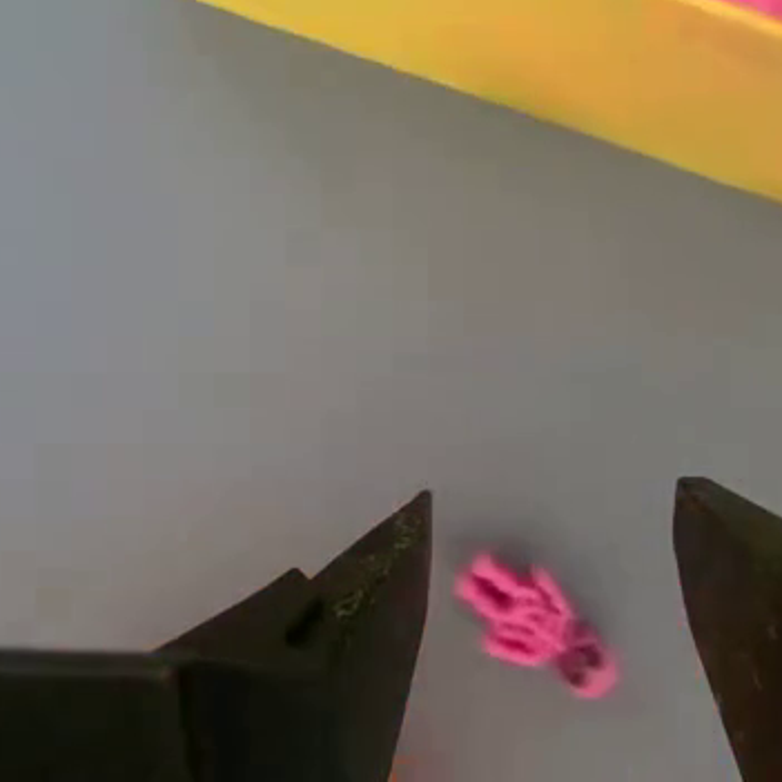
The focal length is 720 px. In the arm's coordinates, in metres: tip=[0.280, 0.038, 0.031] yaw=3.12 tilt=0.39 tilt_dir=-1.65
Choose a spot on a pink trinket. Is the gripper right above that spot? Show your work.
Pink trinket: at (533, 620)
Spot straight below the gripper: (514, 488)
Offset right in the picture ≈ 0.003 m
Offset up in the picture ≈ -0.024 m
Picture right, in the arm's axes = (cos(yaw), sin(yaw)) = (cos(3.12), sin(3.12)) = (-1.000, 0.022)
Picture up, in the arm's axes = (-sin(yaw), cos(yaw)) = (-0.022, -1.000)
Move = offset right * picture right + offset up * picture up = 0.003 * (-1.000, 0.022) + (-0.024) * (-0.022, -1.000) = (-0.002, 0.024) m
New position = tip + move = (0.280, 0.038) + (-0.002, 0.024) = (0.278, 0.062) m
Length of the move = sqrt((-0.002)^2 + 0.024^2) = 0.024 m
Lined up (within 0.02 m)? 0.024 >= 0.02, so no
